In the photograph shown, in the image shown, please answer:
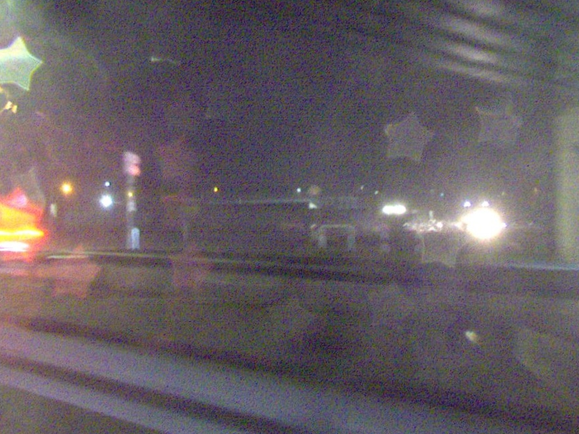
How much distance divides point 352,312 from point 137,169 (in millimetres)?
14509

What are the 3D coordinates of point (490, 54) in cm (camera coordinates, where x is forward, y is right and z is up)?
(1558, 444, 355)

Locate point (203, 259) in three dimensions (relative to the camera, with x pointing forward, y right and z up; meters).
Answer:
(10.56, -1.37, -0.65)

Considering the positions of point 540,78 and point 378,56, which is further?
point 540,78

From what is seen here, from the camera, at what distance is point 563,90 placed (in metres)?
20.2

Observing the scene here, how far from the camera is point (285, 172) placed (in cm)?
3045

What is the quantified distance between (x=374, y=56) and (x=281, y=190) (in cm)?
1557

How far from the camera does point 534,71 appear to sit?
17.3 meters

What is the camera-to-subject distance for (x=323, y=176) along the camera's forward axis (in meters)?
30.3

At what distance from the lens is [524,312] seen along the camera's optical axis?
11.4 meters

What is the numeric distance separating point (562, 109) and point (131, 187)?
552 inches

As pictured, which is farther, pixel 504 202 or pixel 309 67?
pixel 504 202

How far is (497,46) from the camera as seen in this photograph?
14.7m

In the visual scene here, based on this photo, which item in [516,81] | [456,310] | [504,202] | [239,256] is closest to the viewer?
[239,256]

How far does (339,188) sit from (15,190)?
1234 inches

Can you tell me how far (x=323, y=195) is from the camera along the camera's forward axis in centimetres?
3032

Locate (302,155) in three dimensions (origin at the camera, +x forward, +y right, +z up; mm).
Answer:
(30223, 469, 2694)

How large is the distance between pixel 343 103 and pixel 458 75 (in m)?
12.8

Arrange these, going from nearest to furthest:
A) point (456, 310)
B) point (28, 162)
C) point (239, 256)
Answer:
1. point (239, 256)
2. point (456, 310)
3. point (28, 162)

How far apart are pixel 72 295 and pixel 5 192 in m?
42.7

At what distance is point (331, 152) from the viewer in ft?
99.0

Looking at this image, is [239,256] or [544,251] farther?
[544,251]

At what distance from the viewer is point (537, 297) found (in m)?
7.63
